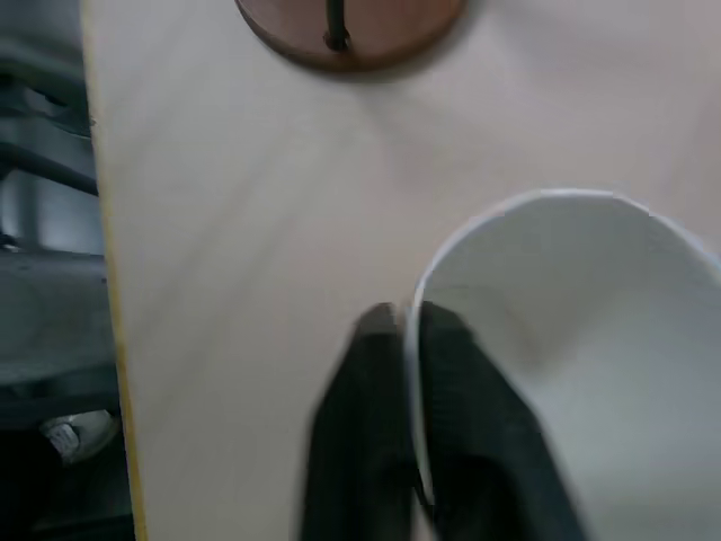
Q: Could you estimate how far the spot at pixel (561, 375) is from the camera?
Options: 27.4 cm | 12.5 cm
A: 12.5 cm
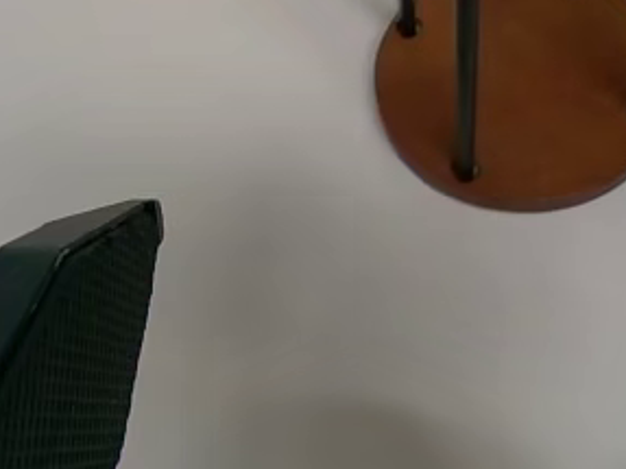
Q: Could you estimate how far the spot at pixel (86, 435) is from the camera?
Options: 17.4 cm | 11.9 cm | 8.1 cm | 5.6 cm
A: 8.1 cm
